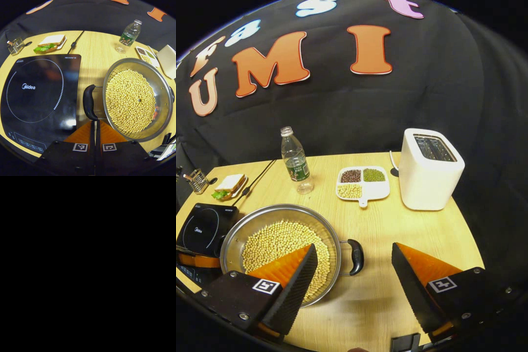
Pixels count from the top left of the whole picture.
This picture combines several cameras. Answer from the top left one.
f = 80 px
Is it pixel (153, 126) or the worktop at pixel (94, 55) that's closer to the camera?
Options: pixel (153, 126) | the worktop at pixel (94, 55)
pixel (153, 126)
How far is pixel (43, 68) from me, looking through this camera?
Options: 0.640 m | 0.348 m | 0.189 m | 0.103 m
0.189 m
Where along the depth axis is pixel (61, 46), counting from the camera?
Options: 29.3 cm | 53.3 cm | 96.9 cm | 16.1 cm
29.3 cm
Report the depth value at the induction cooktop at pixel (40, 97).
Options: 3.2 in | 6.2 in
6.2 in
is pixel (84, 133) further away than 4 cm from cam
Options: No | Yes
Yes
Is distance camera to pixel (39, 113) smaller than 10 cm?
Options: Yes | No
No
